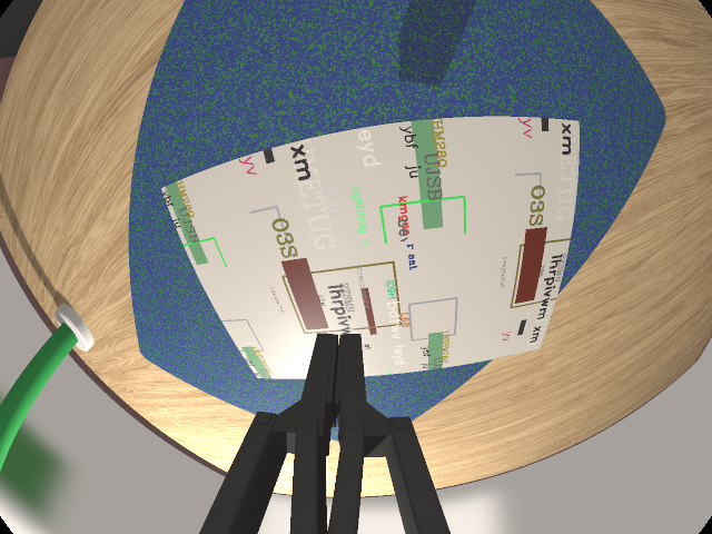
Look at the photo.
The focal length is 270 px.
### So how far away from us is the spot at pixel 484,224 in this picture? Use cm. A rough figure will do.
16

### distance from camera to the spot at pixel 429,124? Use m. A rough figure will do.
0.13

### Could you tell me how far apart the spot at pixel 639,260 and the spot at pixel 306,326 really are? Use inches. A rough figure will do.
13

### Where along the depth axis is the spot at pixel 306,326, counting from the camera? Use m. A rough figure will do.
0.22

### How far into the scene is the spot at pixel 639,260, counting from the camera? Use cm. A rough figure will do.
16

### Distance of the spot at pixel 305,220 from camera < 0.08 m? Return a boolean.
False

